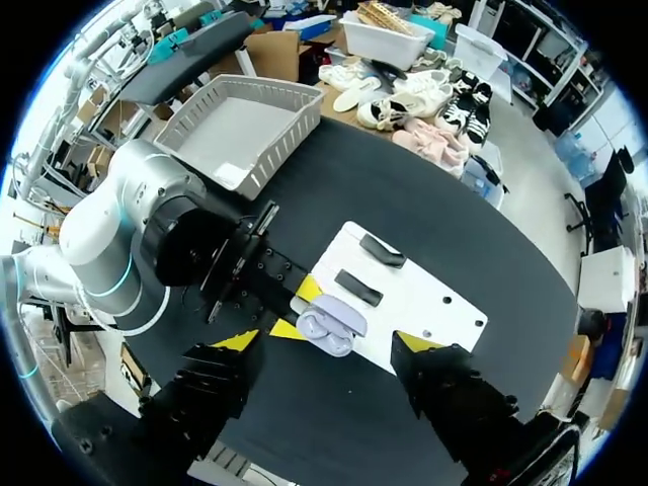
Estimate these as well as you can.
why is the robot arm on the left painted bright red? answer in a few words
it isn't red, it's white and grey
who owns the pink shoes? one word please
unknown
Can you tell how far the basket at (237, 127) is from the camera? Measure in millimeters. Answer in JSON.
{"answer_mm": 399}
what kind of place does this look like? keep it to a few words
a cluttered workshop or lab
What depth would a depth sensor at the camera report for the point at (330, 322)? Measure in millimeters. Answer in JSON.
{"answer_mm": 157}
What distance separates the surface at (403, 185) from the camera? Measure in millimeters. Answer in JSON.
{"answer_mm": 341}
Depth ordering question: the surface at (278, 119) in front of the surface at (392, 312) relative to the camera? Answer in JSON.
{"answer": false}
